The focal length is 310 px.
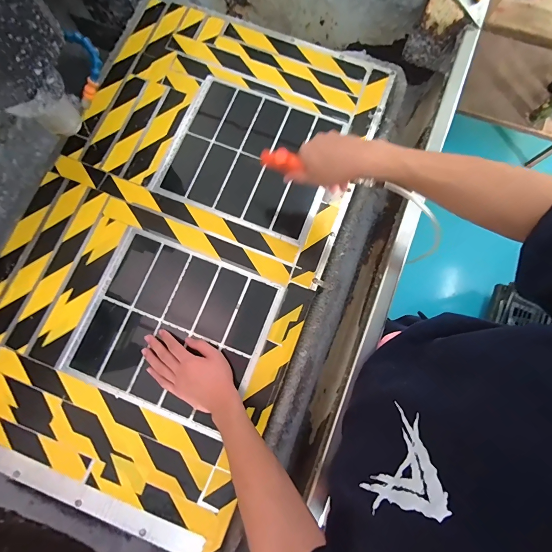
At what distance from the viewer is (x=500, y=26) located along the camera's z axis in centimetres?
113.4

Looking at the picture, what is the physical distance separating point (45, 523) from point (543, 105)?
7.380 ft

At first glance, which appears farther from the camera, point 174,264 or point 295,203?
point 295,203

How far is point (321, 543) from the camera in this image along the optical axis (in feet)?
1.073

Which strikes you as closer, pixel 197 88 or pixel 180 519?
pixel 180 519

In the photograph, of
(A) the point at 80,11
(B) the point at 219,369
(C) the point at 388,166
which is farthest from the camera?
(A) the point at 80,11

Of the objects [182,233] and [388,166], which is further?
[182,233]

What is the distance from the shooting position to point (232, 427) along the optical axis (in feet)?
1.487

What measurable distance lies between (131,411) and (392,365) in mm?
445

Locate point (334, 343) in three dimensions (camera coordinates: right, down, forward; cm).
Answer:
(15.2, 17.3, 79.5)

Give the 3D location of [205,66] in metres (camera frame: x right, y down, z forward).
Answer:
(-0.156, -0.463, 0.680)

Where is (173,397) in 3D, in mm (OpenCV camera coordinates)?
(-183, 217, 551)

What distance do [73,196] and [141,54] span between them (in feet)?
1.155

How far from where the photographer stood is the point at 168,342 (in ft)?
1.785

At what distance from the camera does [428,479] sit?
0.245 metres

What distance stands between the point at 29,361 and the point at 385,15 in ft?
3.686

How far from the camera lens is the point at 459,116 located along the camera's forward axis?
1529 mm

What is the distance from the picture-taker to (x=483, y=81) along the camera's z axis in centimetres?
147.5

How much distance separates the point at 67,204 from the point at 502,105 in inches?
70.64

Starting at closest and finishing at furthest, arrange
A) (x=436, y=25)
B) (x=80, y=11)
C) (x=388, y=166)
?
(x=388, y=166), (x=436, y=25), (x=80, y=11)

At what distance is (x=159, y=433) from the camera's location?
1.766 feet

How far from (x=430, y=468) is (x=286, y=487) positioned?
0.203 m

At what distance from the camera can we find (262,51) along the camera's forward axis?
0.690 meters
